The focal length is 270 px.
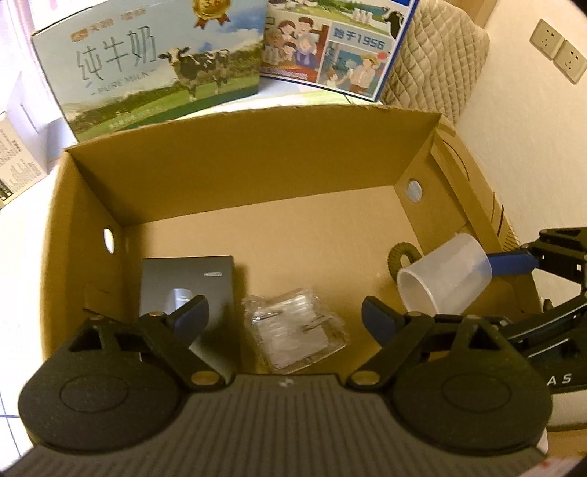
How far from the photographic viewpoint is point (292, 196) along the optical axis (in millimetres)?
298

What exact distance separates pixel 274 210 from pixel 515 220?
2.527ft

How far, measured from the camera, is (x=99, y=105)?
0.246 metres

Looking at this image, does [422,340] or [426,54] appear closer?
[422,340]

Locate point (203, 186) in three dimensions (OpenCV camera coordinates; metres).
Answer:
(-0.076, -0.043, 0.241)

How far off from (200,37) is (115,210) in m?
0.218

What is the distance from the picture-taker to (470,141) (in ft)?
2.251

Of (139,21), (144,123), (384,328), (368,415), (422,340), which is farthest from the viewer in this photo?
(144,123)

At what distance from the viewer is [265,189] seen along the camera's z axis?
273 millimetres

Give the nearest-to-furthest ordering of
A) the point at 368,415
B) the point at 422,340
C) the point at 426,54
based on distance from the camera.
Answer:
1. the point at 368,415
2. the point at 422,340
3. the point at 426,54

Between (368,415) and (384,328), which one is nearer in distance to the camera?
(368,415)

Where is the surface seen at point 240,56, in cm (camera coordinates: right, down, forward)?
(-6.0, -23.2, 30.2)

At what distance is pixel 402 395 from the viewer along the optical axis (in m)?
0.051

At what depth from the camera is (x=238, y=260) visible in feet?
0.862

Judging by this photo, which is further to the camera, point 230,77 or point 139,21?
point 230,77

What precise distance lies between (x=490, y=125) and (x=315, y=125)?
2.424 ft

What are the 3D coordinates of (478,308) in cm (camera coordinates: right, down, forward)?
(18.4, 7.2, 20.8)

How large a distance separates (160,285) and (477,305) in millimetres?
285

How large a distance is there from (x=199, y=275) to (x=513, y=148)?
83.7cm

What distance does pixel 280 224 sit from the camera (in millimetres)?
285

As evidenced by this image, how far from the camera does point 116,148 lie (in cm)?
16.5

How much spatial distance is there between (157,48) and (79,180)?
185 millimetres

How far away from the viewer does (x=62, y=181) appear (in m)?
0.137
